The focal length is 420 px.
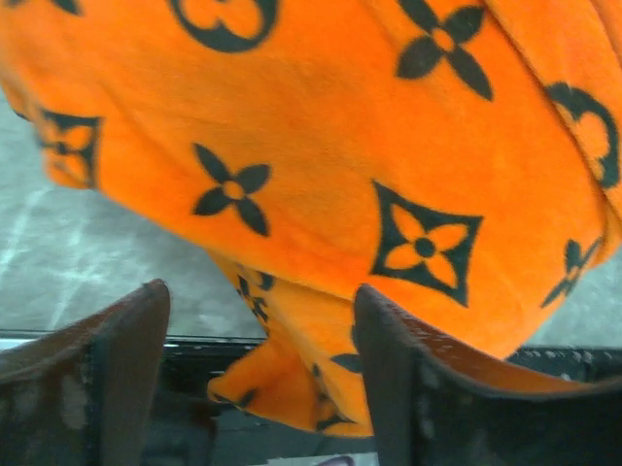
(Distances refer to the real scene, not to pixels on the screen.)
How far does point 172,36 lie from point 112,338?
16.1 centimetres

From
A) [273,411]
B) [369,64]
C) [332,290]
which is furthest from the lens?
[273,411]

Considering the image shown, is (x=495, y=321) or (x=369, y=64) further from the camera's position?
(x=495, y=321)

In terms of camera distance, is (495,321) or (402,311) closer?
(402,311)

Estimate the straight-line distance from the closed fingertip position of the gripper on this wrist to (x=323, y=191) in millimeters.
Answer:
80

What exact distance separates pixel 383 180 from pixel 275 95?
66 millimetres

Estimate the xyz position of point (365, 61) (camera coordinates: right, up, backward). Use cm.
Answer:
(2.4, 7.7, -19.0)

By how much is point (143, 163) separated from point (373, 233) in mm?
128

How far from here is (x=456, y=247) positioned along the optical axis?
0.215 m

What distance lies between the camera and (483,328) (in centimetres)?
23.9

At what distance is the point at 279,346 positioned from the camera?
363 mm

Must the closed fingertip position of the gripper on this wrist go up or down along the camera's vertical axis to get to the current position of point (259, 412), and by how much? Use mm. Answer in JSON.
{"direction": "down", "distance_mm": 136}

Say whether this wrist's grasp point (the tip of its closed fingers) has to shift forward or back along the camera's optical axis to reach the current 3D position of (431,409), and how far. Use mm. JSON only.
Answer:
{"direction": "back", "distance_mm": 76}

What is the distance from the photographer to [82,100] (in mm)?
201

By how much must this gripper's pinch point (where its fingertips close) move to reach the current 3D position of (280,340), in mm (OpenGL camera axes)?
(-9, -74, -212)

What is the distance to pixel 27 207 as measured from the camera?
337 mm

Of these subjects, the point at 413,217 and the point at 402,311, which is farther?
the point at 413,217

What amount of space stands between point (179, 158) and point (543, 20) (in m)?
0.182

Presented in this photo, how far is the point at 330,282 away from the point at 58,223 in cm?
26.3

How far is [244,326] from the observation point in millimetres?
403

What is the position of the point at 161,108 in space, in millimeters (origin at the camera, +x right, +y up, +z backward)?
(-76, 64, -209)

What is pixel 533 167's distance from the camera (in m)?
0.206

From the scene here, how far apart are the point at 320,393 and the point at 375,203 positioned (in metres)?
0.193

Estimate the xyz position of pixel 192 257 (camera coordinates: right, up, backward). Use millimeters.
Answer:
(-111, -23, -384)

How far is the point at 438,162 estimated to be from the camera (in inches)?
7.94

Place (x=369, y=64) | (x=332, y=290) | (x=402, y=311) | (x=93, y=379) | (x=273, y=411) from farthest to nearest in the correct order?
(x=273, y=411) > (x=332, y=290) > (x=369, y=64) > (x=402, y=311) > (x=93, y=379)

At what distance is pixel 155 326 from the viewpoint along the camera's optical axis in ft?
0.401
